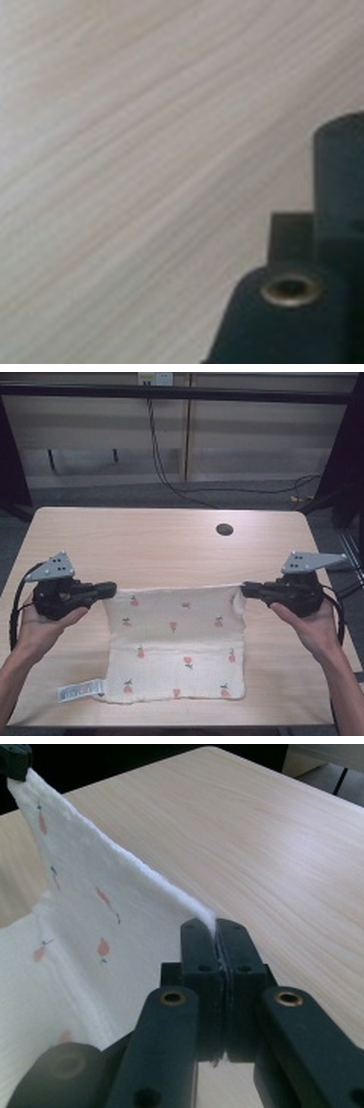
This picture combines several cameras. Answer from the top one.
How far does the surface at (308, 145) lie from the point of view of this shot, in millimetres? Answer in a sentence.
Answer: The camera is 327 mm from the surface at (308, 145).
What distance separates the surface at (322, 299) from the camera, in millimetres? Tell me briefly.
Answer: 69 mm from the camera.
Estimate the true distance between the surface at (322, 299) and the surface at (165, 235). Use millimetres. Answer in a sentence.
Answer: They're about 226 mm apart.
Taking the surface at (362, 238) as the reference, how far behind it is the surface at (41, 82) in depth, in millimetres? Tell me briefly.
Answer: 284 mm.
